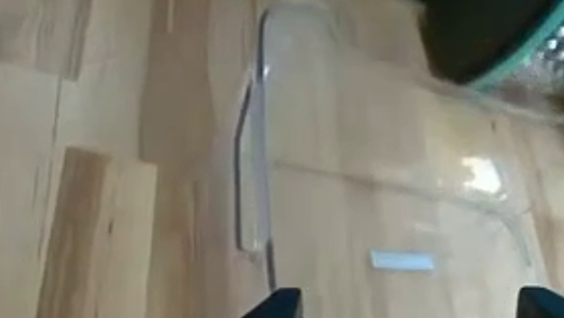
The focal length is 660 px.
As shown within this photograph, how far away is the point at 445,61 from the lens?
48.3cm

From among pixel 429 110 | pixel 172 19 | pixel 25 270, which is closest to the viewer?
pixel 25 270

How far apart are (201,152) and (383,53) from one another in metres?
0.18

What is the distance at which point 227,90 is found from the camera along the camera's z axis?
0.39m

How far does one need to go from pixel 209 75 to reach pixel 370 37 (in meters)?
0.14

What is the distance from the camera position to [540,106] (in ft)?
1.73

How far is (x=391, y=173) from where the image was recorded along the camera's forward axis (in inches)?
16.34

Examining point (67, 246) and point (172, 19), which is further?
point (172, 19)

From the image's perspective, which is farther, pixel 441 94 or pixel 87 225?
pixel 441 94

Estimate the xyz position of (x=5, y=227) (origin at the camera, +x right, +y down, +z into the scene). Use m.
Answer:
(-0.118, 0.030, 0.295)

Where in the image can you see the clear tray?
(387, 272)

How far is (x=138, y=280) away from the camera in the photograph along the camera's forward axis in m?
0.31

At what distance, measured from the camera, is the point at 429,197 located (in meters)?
0.42

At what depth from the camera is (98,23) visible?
379mm

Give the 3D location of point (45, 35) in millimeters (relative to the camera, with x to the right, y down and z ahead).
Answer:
(-121, -64, 359)

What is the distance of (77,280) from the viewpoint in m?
0.29

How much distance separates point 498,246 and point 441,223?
0.05 m

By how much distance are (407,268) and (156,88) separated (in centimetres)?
17.5
